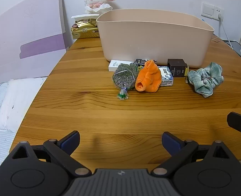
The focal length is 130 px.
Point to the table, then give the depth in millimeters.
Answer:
[89, 112], 240 millimeters

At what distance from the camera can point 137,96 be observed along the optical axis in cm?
26.1

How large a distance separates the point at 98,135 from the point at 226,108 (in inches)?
10.35

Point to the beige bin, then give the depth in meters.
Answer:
(155, 39), 0.269 meters

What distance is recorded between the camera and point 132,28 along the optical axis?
0.845 feet

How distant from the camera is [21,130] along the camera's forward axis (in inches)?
8.47

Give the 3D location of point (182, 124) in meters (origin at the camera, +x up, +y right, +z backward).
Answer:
(-0.046, 0.105, -0.207)

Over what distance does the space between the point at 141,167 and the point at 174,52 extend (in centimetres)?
25.8

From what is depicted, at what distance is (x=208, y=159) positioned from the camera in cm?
6.0

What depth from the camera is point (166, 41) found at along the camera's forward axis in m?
0.267

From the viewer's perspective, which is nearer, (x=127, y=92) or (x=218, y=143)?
(x=218, y=143)

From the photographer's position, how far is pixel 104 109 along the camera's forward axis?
24.3 cm

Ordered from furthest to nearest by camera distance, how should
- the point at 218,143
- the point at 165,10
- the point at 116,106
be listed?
the point at 165,10, the point at 116,106, the point at 218,143

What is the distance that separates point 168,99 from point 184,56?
0.130m

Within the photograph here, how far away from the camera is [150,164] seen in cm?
16.8

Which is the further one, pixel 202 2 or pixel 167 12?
pixel 202 2

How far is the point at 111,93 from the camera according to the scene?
0.272 metres

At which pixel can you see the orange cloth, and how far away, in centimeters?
[149,77], 24.7 centimeters

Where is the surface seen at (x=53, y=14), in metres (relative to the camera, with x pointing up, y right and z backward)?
(0.446, -0.358, -0.547)

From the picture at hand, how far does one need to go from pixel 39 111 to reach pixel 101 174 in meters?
0.256
